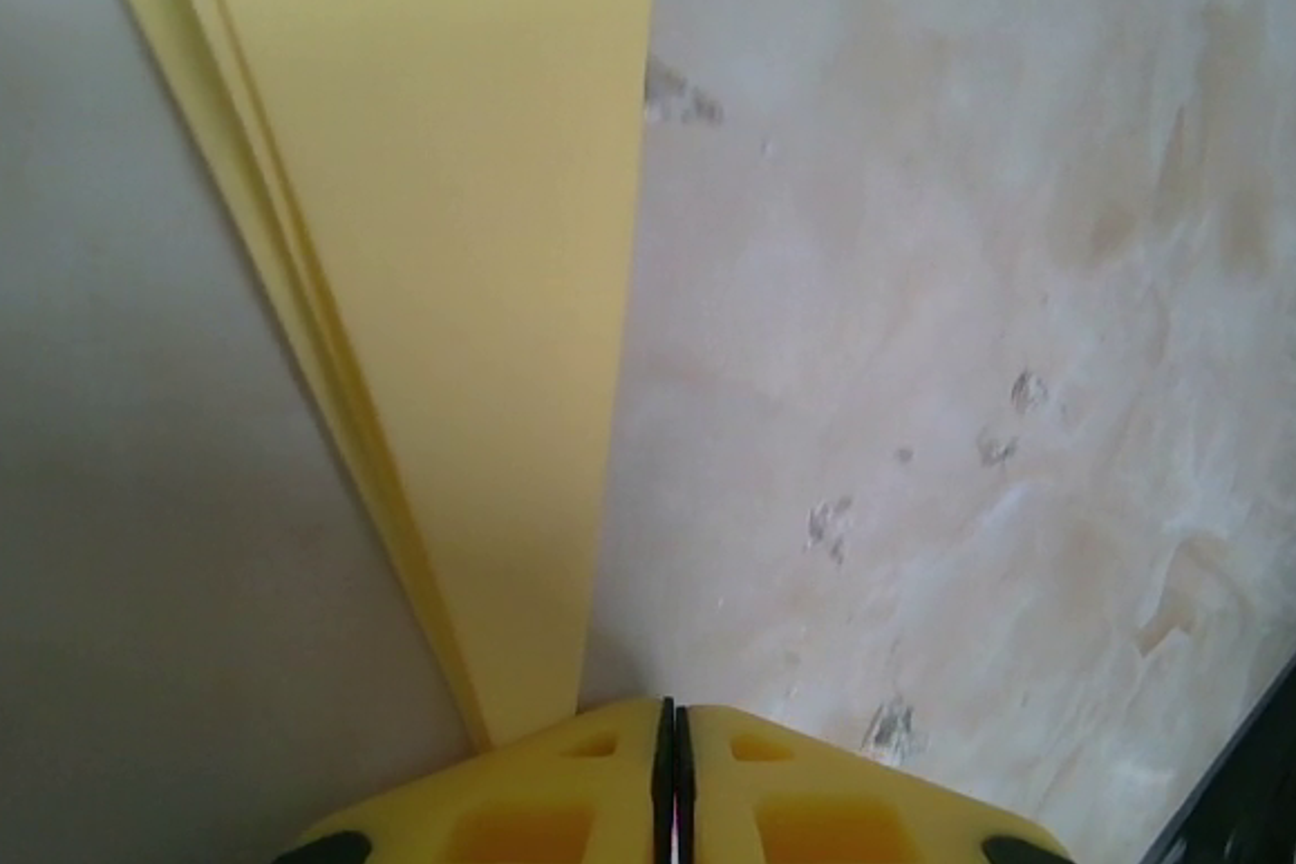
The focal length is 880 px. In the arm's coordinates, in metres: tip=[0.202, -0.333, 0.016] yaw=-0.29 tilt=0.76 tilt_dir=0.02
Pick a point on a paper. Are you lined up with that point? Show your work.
Paper: pixel (459, 283)
Spot straight below the gripper: (656, 732)
Error right in the image ≈ -0.021 m
Error up in the image ≈ 0.050 m
Image right, in the arm's axes = (cos(yaw), sin(yaw)) = (cos(-0.29), sin(-0.29)) = (0.958, -0.286)
Image up, in the arm's axes = (-sin(yaw), cos(yaw)) = (0.286, 0.958)
Move = error right × image right + error up × image up = -0.021 × (0.958, -0.286) + 0.050 × (0.286, 0.958) = (-0.006, 0.054) m
New position = tip + move = (0.202, -0.333) + (-0.006, 0.054) = (0.196, -0.279) m
Distance to move = √((-0.006)² + 0.054²) = 0.054 m
Lined up (within 0.02 m)? 0.054 ≥ 0.02, so no
